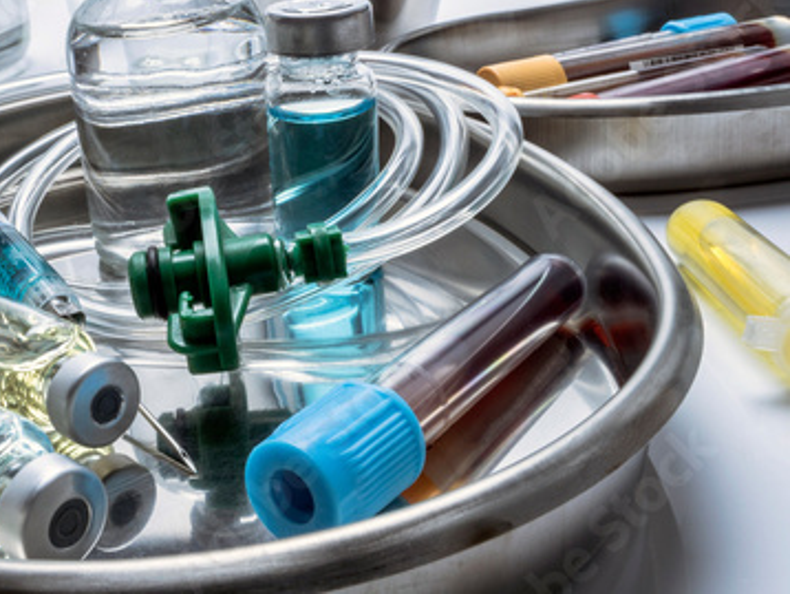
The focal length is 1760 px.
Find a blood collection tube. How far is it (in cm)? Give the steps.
Location: (404, 405)
Opposite edges: (259, 515), (577, 268)
Apparent size = sqrt((577 - 259)**2 + (515 - 268)**2) = 403 px
Physical size ~ 6.5 cm
Depth = focal length * physical size / apparent size = 1760 * 6.5 / 403 = 28.4 cm
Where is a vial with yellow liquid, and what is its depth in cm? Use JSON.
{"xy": [18, 361], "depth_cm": 30.7}
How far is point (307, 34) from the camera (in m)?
0.342
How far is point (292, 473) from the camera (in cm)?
27.6
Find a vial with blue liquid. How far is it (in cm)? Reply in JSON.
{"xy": [325, 142], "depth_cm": 35.7}
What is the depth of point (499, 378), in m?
0.313
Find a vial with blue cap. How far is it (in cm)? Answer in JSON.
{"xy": [164, 76], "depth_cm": 36.4}
